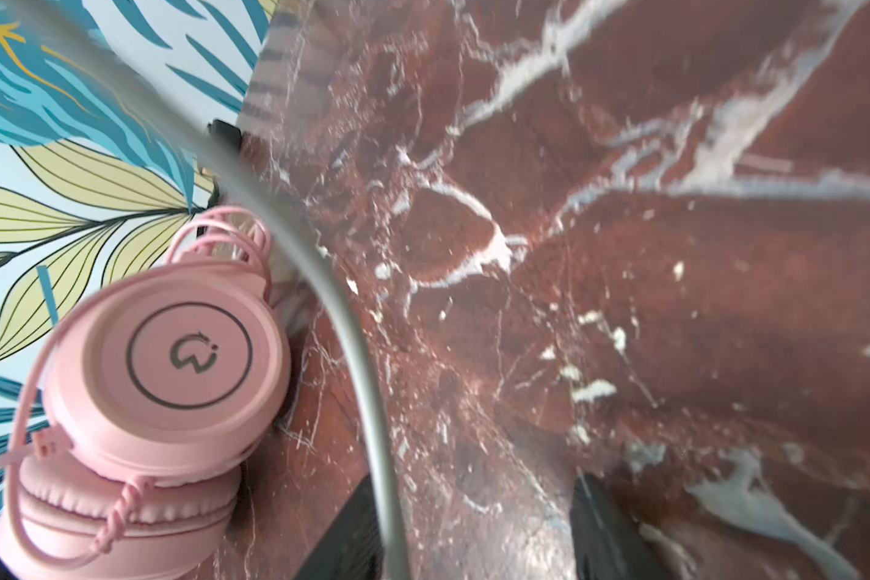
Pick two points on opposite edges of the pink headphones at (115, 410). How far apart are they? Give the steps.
True size ≈ 11.6 cm
Edges: (41, 352), (234, 503)
Size in the image = √((234 − 41)² + (503 − 352)²) = 245 px
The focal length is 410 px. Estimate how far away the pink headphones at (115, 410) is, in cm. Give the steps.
Depth = focal length × true size / size in the image = 410 × 11.6 / 245 = 19.4 cm
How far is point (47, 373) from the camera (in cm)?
17.7
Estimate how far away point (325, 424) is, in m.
0.199
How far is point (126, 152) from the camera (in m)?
0.557
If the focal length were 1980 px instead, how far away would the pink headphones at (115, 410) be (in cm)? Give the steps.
Depth = focal length × true size / size in the image = 1980 × 11.6 / 245 = 93.7 cm
